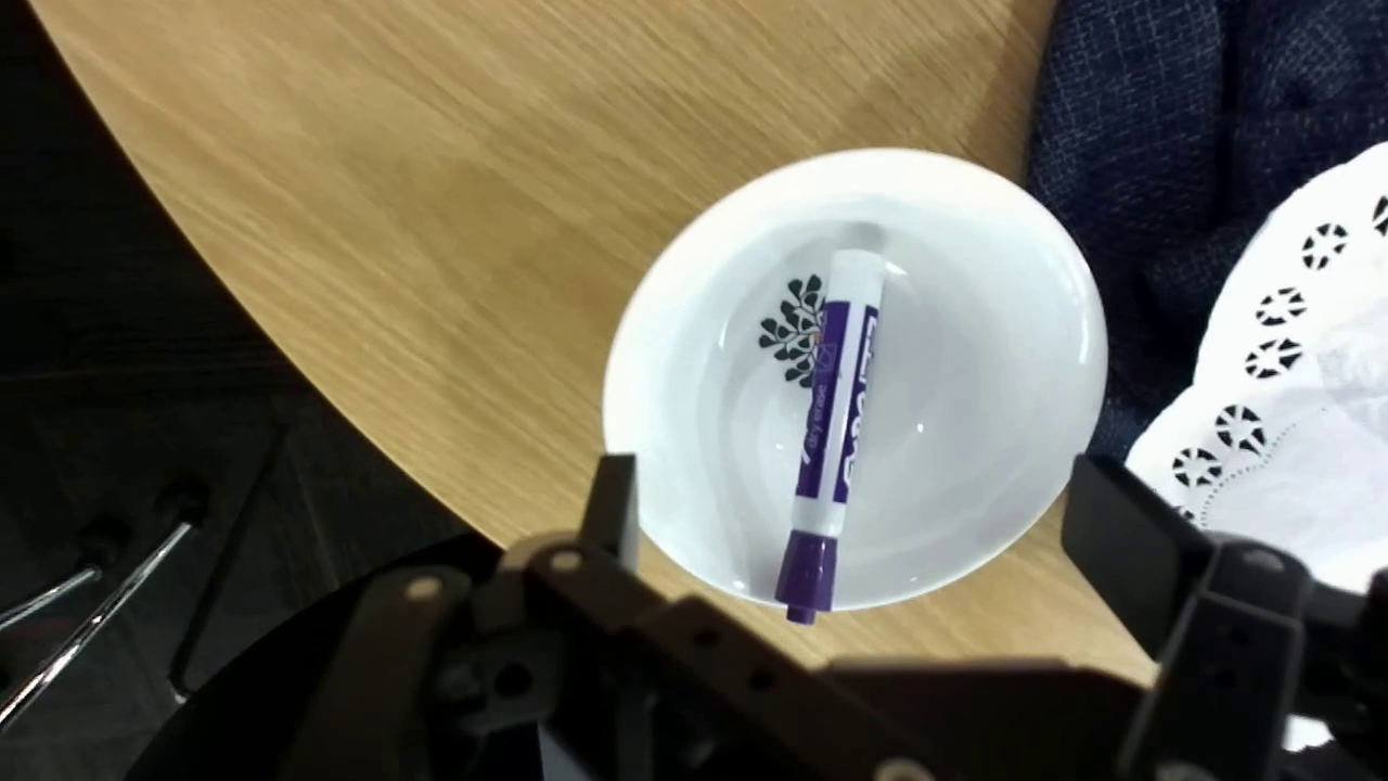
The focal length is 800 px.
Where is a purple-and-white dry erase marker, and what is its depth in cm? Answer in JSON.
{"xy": [860, 267], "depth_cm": 24.2}
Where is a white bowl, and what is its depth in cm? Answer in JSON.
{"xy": [990, 356], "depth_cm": 25.9}
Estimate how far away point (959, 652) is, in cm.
32.4
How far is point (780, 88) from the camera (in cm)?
24.7
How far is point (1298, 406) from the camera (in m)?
0.225
